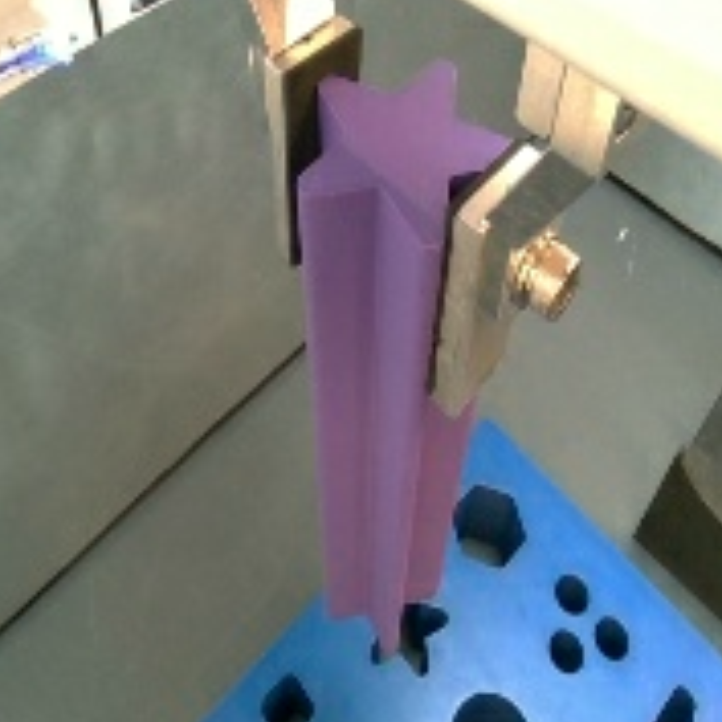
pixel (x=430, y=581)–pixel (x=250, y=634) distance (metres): 0.208
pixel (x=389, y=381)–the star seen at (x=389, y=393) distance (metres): 0.003
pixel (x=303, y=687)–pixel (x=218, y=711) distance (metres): 0.045
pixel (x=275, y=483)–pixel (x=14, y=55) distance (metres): 0.521
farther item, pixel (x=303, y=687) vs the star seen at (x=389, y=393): pixel (x=303, y=687)
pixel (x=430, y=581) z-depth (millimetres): 213
